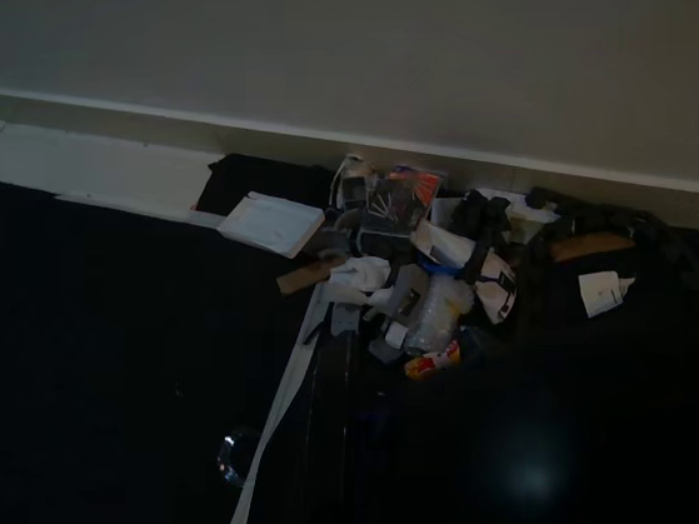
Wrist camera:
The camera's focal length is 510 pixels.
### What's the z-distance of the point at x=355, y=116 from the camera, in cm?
70.1 centimetres

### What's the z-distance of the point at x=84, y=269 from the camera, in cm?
79.4 centimetres

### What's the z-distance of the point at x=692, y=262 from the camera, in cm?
58.8 centimetres

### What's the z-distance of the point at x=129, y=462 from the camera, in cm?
65.7 centimetres

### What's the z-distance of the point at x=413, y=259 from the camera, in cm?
67.4 centimetres

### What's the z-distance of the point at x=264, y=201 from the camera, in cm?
77.1 centimetres

